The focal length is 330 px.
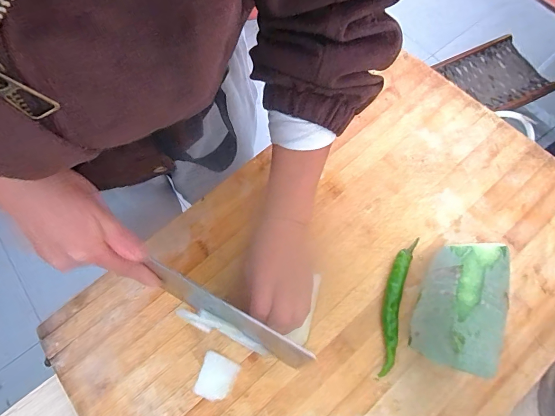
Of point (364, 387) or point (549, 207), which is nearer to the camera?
point (364, 387)

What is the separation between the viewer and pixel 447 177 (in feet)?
1.274

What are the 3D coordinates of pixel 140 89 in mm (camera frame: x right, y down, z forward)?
(-69, -60, 167)

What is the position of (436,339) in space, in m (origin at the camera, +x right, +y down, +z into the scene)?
(0.134, 0.111, 0.279)

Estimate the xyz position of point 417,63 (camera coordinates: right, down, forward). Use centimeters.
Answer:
(18.6, -19.2, 44.1)

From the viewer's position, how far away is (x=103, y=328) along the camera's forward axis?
350 millimetres

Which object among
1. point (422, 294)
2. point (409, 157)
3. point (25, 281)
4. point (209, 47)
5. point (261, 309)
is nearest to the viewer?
point (209, 47)

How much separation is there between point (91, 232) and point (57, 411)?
0.736ft

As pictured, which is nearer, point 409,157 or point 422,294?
point 422,294

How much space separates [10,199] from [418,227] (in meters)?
0.377

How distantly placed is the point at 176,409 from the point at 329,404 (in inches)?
5.79

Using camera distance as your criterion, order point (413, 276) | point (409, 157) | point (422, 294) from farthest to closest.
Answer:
point (409, 157)
point (413, 276)
point (422, 294)

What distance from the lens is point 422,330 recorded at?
0.290 metres

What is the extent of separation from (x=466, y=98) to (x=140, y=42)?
1.333ft

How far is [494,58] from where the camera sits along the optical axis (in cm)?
100.4

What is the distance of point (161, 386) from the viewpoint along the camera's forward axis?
0.327m

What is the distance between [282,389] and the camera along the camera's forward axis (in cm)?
32.1

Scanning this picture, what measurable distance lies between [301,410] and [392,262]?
172 mm

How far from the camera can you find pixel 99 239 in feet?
0.837

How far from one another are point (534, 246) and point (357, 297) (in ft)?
0.645

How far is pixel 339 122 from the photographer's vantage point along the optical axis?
0.293 m

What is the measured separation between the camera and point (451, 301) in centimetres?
28.0

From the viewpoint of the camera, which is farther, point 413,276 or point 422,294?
point 413,276
